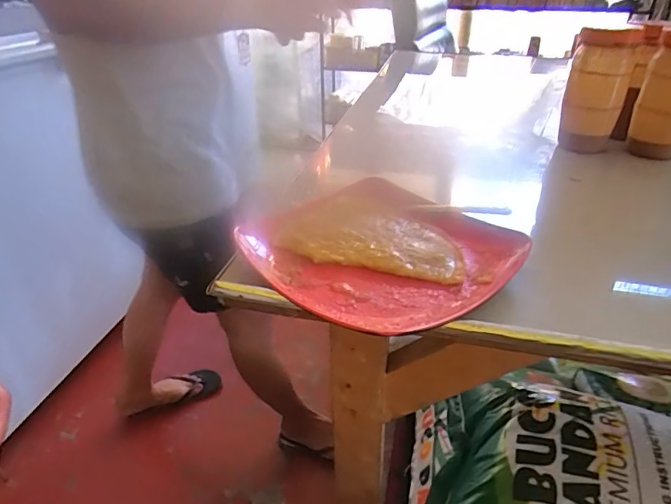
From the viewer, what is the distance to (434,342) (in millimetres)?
508

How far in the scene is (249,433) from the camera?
4.053 ft

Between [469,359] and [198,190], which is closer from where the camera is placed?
[469,359]

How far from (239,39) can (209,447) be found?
164.8 cm

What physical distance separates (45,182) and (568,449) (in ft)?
4.022

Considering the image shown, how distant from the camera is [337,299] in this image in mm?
359

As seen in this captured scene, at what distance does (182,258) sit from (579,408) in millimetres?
663

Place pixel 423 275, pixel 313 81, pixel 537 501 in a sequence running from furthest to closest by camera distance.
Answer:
pixel 313 81
pixel 537 501
pixel 423 275

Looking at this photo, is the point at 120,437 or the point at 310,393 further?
the point at 310,393

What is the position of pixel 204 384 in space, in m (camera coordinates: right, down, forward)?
(-0.363, 0.368, 1.321)

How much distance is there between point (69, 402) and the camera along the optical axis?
1224 millimetres

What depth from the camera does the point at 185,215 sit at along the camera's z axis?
29.58 inches

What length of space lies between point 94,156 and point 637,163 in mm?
789

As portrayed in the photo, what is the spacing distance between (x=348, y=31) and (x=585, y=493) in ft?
7.381

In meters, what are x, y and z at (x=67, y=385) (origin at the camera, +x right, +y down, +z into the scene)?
(-0.694, 0.346, 1.229)

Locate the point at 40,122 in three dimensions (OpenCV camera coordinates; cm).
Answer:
(-68.8, -30.2, 110.8)

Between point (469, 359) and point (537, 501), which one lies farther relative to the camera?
point (537, 501)

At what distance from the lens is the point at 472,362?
19.85 inches

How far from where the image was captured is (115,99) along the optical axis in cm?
64.8

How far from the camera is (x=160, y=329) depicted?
1.226 metres

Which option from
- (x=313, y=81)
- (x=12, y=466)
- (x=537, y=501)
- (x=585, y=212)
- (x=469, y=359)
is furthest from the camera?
(x=313, y=81)

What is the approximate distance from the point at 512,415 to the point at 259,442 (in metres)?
0.720

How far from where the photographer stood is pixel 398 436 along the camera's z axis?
1.100m
